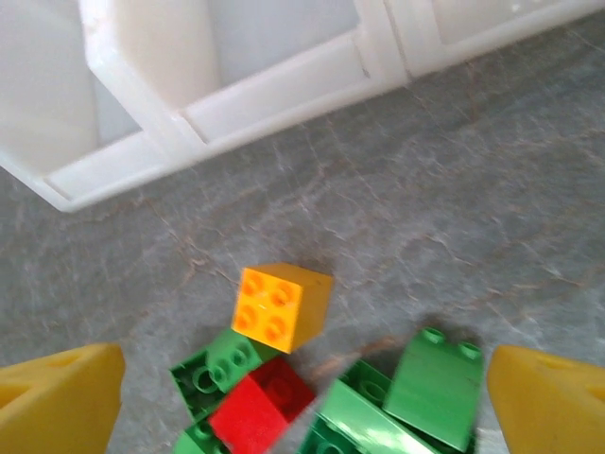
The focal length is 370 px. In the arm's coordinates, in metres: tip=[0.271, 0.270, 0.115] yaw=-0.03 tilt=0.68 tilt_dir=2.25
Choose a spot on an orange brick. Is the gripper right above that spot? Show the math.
Orange brick: at (281, 304)
Going straight down, the gripper lands at: (402, 303)
Gap right in the picture: about -0.044 m
Gap up in the picture: about 0.003 m
Picture right, in the arm's axes = (cos(yaw), sin(yaw)) = (cos(-0.03), sin(-0.03)) = (1.000, -0.030)
Picture up, in the arm's axes = (-sin(yaw), cos(yaw)) = (0.030, 1.000)
Move = gap right * picture right + gap up * picture up = -0.044 * (1.000, -0.030) + 0.003 * (0.030, 1.000) = (-0.044, 0.004) m
Goal = tip + move = (0.271, 0.270) + (-0.044, 0.004) = (0.227, 0.274) m
Length of the move = sqrt((-0.044)^2 + 0.004^2) = 0.044 m
Lined up (within 0.02 m)? 0.044 >= 0.02, so no
